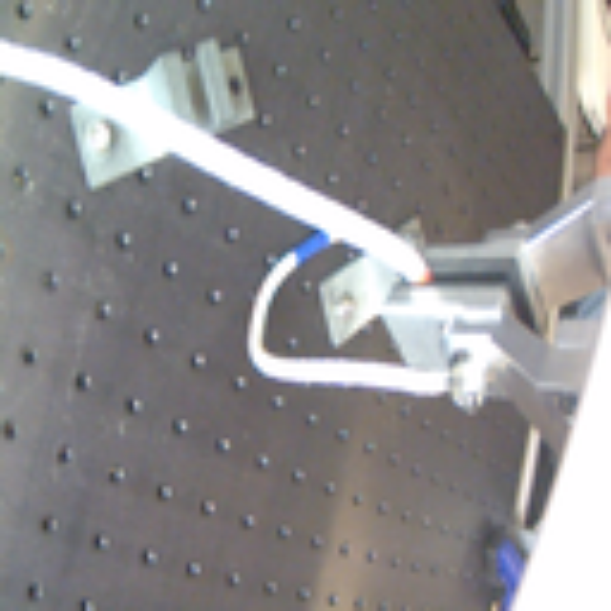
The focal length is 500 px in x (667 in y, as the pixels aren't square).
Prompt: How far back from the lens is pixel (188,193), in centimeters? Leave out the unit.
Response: 23.1

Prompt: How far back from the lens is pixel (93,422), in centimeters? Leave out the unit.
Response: 20.3

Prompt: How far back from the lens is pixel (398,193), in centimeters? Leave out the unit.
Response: 31.8

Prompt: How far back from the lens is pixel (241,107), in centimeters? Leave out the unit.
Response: 24.4

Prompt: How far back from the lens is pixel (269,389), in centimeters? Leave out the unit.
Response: 25.9

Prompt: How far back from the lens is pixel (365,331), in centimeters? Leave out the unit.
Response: 30.2

